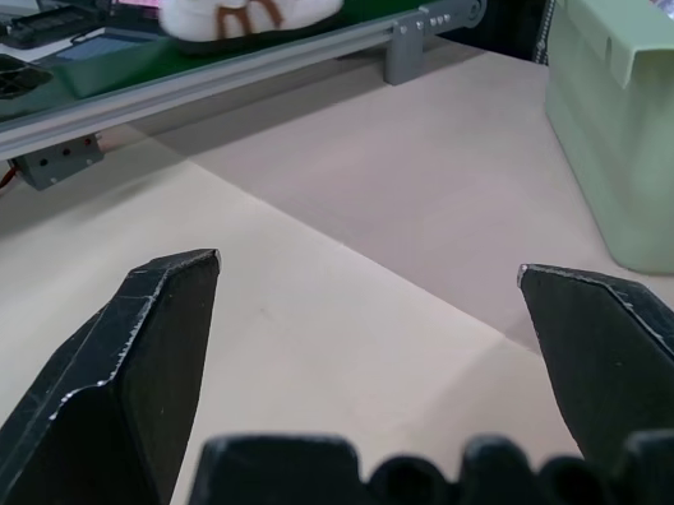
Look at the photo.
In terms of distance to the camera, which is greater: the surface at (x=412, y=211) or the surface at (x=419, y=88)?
The surface at (x=419, y=88).
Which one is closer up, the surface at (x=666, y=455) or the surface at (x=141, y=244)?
The surface at (x=666, y=455).
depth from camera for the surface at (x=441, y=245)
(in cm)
33.5cm.
